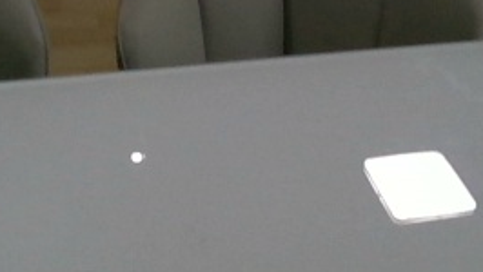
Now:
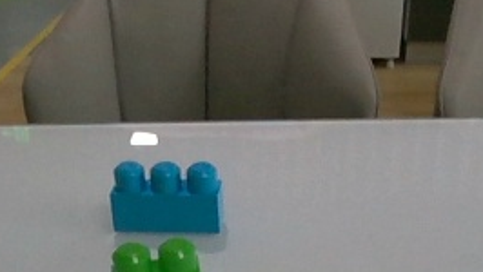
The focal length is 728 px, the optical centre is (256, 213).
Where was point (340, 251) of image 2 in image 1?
out of view
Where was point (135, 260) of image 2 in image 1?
out of view
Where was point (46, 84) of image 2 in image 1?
out of view
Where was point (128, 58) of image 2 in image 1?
out of view
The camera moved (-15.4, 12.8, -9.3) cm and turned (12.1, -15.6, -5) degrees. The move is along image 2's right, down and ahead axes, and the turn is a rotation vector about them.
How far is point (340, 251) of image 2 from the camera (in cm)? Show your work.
Same point in image 1: out of view, so can't triangulate
Depth by eye ≈ 62.1 cm
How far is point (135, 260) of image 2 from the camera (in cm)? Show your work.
Same point in image 1: out of view, so can't triangulate
Depth by eye ≈ 50.8 cm
